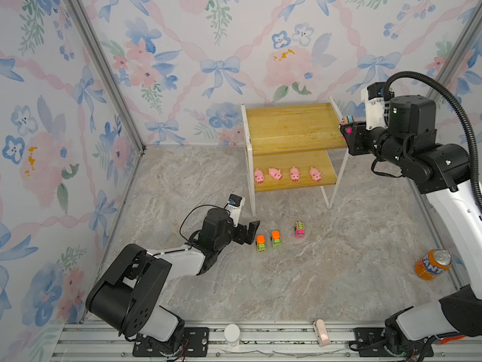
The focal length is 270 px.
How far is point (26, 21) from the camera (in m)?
0.643
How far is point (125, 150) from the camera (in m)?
1.152
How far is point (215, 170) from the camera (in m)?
1.145
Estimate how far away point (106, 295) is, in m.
0.455
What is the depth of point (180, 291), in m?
0.847
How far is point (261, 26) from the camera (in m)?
0.873
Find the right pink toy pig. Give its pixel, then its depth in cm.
(315, 174), 89.7 cm
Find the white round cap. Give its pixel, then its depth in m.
(232, 332), 0.706 m
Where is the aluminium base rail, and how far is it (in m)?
(240, 351), 0.746 m
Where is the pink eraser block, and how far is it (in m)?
(320, 324), 0.756 m
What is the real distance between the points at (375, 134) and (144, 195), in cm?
86.4
